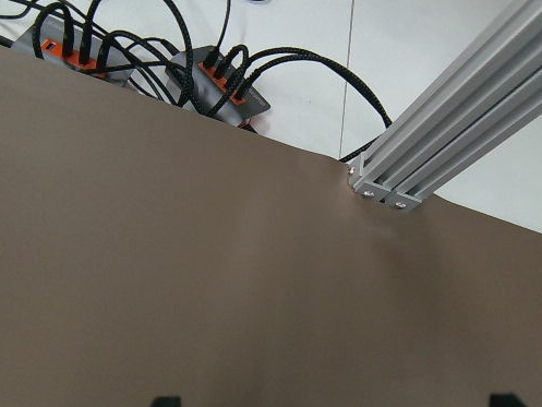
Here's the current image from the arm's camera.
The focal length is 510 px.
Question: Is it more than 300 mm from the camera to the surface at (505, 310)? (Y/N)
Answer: Y

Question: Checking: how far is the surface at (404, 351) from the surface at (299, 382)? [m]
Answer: 0.098 m or so.

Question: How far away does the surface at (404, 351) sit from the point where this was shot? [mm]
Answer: Its depth is about 402 mm.

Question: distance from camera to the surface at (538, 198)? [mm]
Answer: Around 690 mm.

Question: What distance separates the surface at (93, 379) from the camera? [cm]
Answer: Maybe 31.1 cm.

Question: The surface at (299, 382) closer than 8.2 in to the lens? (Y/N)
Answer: N

